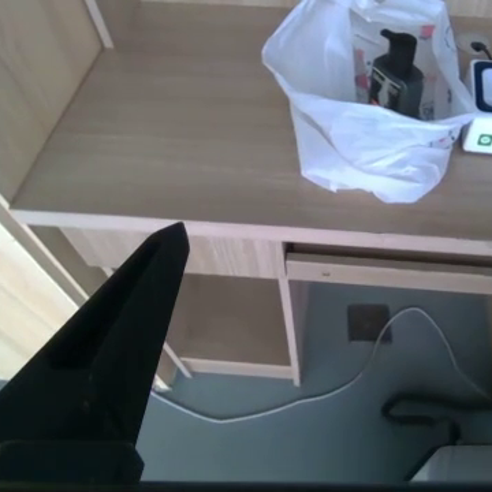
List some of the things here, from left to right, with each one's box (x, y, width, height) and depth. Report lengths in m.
- white plastic bag: [262, 0, 214, 202]; 0.614 m
- black pump bottle: [369, 29, 55, 90]; 0.510 m

